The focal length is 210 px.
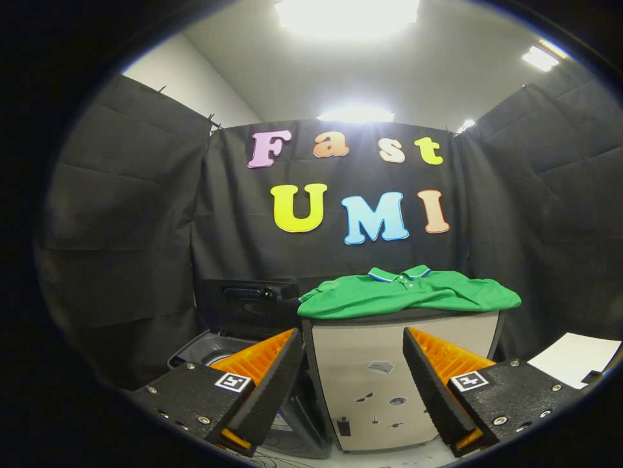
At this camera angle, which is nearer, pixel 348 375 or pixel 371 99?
pixel 348 375

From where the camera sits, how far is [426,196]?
43.54 inches

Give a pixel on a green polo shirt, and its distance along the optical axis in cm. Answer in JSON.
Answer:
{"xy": [409, 292], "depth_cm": 37.8}

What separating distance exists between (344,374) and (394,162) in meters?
1.295

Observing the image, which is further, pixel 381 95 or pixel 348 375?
pixel 381 95

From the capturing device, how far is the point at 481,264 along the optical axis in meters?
0.867

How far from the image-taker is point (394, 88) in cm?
193.1

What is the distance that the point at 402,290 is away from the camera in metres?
0.409

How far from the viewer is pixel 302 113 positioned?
2.655m

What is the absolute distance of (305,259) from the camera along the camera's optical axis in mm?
1128

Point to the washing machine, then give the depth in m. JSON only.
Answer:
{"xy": [242, 337], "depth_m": 0.608}

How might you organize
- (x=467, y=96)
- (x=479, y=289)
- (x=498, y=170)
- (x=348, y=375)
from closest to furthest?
(x=348, y=375), (x=479, y=289), (x=498, y=170), (x=467, y=96)

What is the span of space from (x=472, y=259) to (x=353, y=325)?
1.049 meters

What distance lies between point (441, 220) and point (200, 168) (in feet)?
5.124

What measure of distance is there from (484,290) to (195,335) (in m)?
1.239

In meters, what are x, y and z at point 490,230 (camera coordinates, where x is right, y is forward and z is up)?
(0.938, 0.835, 0.034)

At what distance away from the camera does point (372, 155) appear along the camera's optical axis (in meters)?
1.227

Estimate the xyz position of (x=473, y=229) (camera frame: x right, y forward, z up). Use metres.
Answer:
(0.911, 0.958, 0.043)

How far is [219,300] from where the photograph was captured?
0.653 meters

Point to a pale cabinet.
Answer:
[383,377]
